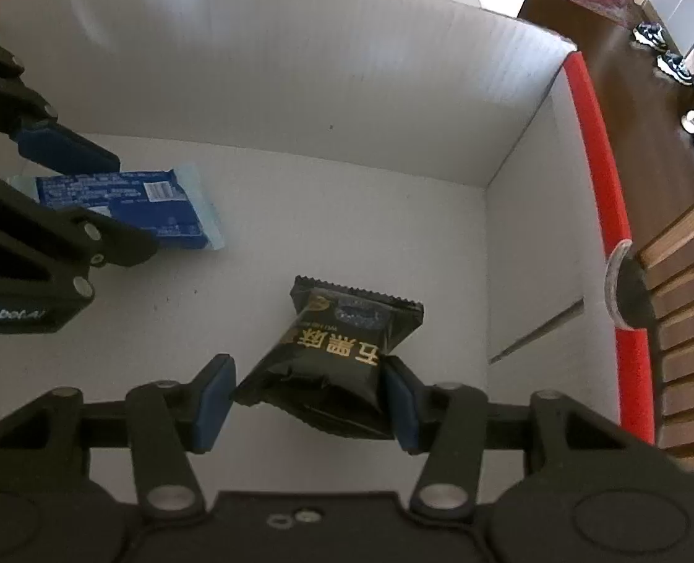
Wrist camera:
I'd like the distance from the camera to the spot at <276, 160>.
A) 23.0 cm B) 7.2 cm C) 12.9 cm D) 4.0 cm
A) 23.0 cm

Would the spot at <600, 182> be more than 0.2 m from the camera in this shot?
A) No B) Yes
A) No

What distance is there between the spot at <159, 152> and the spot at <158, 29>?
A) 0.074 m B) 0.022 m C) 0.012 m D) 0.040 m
A) 0.074 m

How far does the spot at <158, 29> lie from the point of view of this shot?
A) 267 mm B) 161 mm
B) 161 mm

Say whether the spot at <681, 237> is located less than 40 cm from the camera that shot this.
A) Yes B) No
B) No

